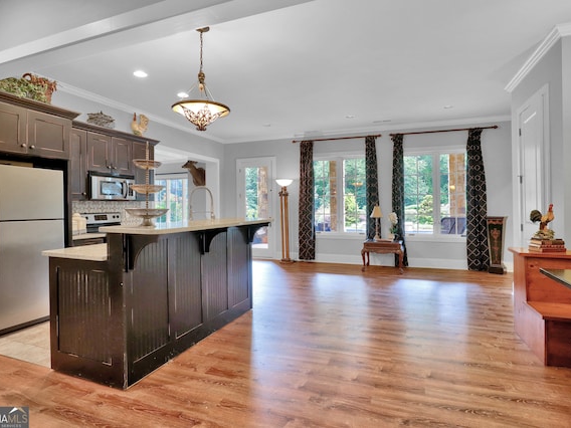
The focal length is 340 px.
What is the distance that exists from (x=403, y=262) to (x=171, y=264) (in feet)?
16.2

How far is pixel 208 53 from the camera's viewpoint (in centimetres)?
342

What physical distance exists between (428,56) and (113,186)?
4219 millimetres

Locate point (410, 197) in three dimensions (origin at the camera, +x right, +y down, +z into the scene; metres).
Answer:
(2.40, -0.32, 6.46)

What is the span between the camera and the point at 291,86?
4.41 m

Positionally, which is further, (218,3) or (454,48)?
(454,48)

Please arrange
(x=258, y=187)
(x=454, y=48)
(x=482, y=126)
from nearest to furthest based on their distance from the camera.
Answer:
(x=454, y=48) < (x=482, y=126) < (x=258, y=187)

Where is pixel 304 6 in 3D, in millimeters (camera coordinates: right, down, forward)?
(146, -1618, 2636)

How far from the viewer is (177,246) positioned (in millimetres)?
2716

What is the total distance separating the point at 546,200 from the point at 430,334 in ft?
5.88

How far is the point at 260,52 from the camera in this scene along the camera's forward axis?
343 cm

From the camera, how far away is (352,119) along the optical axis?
604cm

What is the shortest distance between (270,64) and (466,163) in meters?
4.20

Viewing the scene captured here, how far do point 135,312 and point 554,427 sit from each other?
2506 millimetres

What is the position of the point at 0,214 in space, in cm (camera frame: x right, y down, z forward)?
(-253, 0, 302)

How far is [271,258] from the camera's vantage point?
758 cm

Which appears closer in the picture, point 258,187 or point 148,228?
point 148,228

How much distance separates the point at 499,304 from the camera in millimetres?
3958

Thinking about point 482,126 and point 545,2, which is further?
point 482,126

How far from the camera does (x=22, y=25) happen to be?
87.7 inches

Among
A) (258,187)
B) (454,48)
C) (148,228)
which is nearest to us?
(148,228)

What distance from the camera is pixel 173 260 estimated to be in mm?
2661

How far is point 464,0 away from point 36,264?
14.5 ft
